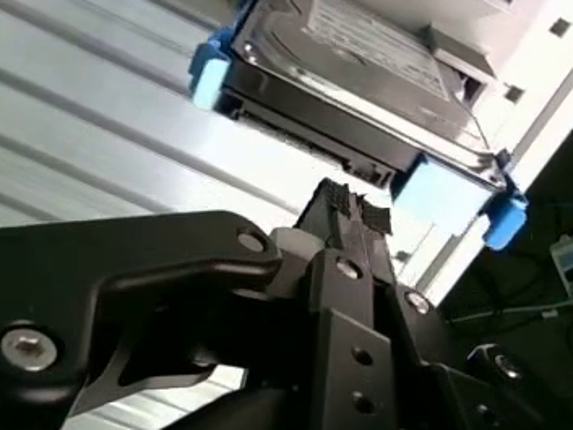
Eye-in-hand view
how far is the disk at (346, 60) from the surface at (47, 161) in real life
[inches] 9.2 inches
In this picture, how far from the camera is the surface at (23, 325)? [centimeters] 7.3 centimeters
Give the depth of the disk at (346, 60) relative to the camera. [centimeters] 23.1 centimeters
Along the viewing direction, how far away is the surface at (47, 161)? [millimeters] 396 millimeters
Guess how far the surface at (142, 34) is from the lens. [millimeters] 355 millimeters
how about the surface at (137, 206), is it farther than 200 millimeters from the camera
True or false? true
